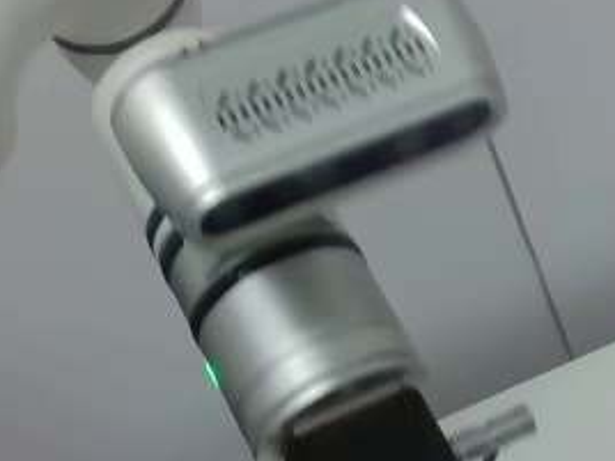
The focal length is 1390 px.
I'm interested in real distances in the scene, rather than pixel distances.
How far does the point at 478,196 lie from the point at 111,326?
0.795 ft

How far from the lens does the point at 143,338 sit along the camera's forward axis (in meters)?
0.87

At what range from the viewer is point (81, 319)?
0.86 meters

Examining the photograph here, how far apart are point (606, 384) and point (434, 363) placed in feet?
0.43

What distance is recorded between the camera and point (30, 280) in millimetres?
853

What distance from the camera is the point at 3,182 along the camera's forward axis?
0.83 m

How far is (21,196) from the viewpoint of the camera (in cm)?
83.1

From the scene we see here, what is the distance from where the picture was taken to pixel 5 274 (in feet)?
2.79

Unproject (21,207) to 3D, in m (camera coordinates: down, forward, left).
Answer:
(-0.014, 0.835, 0.171)

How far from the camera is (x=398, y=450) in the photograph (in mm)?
413

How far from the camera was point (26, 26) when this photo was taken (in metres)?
0.47

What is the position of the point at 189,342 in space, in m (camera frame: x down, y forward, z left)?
(0.071, 0.877, 0.075)

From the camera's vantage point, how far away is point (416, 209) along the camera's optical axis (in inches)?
33.50

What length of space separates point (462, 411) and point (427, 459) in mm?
448

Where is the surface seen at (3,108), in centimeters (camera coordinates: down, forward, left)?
(-4.2, 48.3, 10.4)
